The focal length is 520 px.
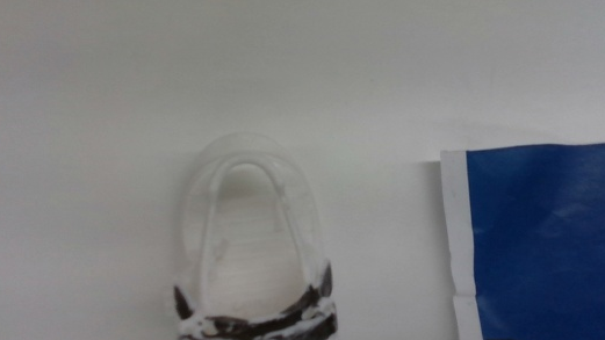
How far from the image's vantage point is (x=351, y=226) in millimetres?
178

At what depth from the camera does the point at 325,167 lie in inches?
7.18

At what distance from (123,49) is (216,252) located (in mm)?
83

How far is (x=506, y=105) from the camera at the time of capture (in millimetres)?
185

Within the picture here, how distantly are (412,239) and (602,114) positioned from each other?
8.2 cm

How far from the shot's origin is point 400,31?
0.630 ft

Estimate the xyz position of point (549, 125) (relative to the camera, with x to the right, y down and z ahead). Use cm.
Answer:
(8.7, -1.6, 18.3)

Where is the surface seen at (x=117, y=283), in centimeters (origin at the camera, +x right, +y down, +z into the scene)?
(-6.1, 3.8, 17.7)

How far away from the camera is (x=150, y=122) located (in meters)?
0.186

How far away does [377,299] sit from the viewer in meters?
0.174

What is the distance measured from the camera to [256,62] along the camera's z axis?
7.49 inches

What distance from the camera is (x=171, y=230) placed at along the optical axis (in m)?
0.178

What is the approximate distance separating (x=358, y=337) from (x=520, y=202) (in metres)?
0.071

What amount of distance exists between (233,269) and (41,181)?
7.4cm

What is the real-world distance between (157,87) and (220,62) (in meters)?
0.024

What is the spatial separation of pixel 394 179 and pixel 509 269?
0.160ft

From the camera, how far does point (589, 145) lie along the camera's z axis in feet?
0.584

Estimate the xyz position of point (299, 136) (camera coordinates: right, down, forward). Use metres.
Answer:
(-0.001, -0.012, 0.184)
